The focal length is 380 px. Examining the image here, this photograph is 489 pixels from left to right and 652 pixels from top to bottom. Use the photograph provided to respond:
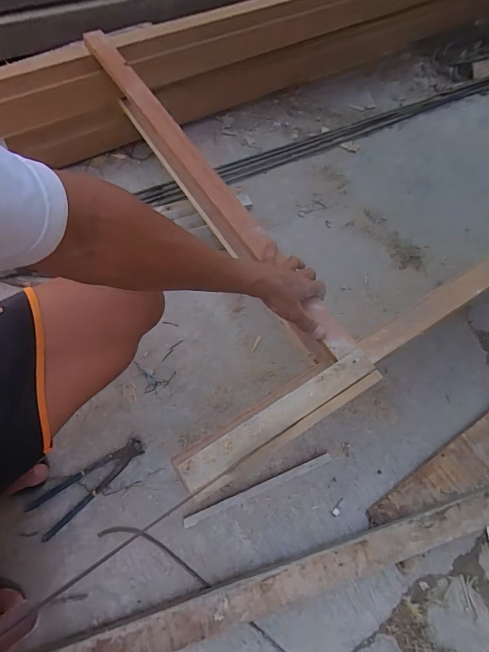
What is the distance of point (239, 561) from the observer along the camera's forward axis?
618 millimetres

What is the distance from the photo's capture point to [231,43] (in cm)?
97.8

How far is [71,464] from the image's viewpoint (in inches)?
25.48

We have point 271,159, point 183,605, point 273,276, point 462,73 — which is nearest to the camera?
point 273,276

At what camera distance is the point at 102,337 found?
484 millimetres

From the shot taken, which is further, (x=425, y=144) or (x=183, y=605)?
(x=425, y=144)

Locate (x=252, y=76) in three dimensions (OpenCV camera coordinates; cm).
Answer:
(1.8, -67.9, 107.4)

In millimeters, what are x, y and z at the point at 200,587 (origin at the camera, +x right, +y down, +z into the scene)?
(-74, 433, 592)

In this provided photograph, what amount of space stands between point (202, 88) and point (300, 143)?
0.999ft

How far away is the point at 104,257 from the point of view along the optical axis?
32.0cm

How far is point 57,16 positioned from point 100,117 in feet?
0.841

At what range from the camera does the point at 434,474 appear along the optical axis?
71.3 centimetres

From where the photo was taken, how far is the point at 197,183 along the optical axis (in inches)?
25.36

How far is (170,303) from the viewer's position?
0.837 meters

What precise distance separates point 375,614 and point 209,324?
60.6 centimetres

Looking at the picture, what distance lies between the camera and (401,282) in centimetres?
94.3

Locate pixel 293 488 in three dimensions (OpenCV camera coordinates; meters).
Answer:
(0.090, 0.305, 0.690)

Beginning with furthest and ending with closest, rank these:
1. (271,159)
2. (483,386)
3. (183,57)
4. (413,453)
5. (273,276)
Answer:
1. (271,159)
2. (183,57)
3. (483,386)
4. (413,453)
5. (273,276)

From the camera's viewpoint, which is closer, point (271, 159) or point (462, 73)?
point (271, 159)

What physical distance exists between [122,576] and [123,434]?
0.769 feet

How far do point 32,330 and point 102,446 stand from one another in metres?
0.319

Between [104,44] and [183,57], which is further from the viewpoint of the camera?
[183,57]

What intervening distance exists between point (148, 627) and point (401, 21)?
1640mm
